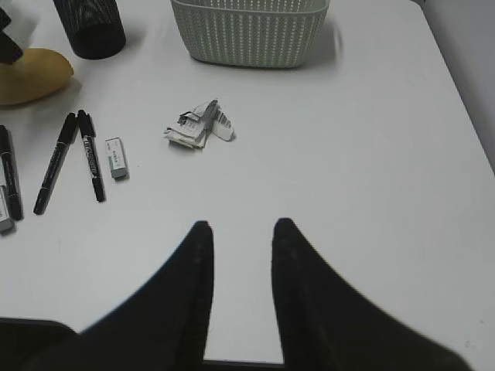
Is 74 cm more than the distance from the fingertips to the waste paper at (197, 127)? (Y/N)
Y
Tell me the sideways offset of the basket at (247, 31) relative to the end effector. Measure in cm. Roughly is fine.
right by 1
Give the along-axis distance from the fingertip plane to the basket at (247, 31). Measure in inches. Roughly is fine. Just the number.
15
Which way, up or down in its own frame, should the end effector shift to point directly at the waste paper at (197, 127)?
down
